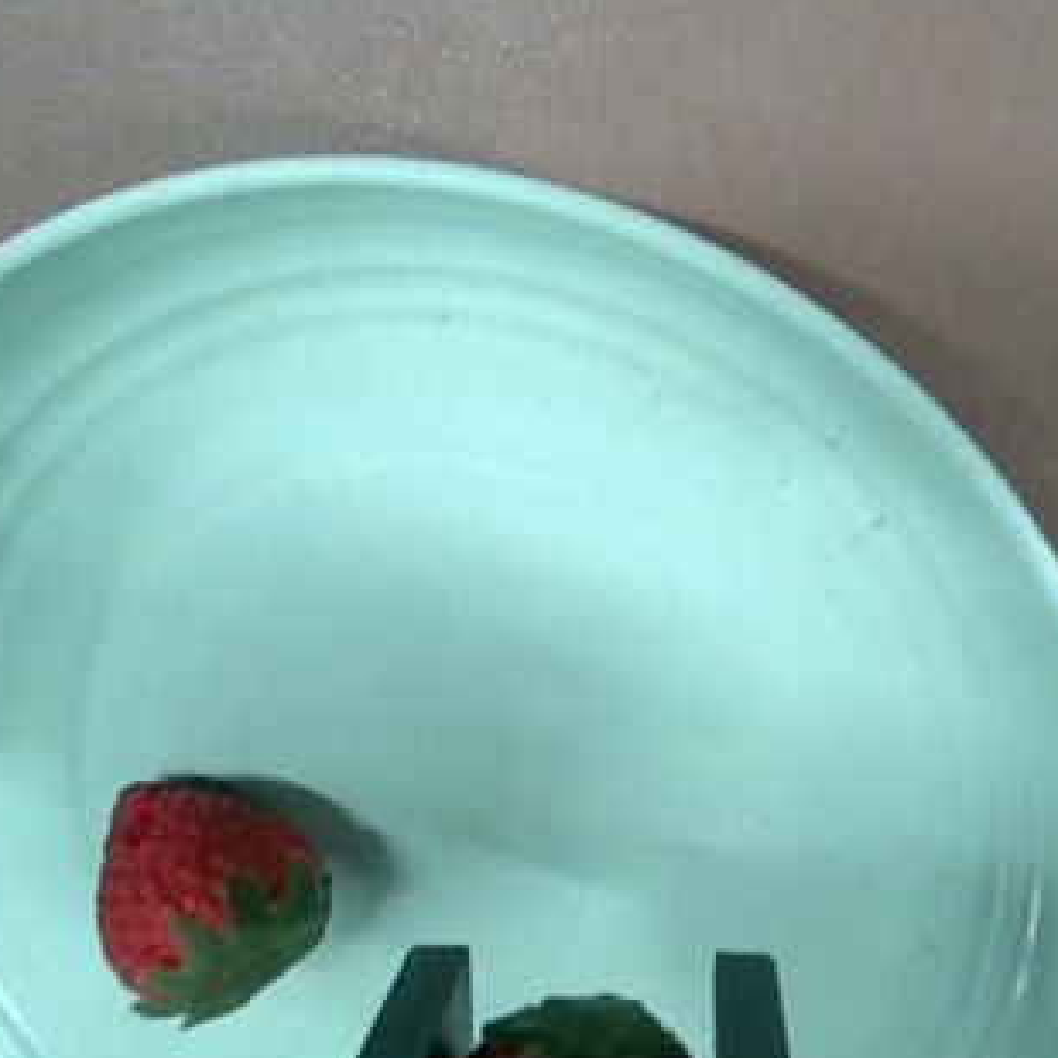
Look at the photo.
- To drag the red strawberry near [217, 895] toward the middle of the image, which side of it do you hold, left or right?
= right
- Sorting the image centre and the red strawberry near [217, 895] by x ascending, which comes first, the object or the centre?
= the object
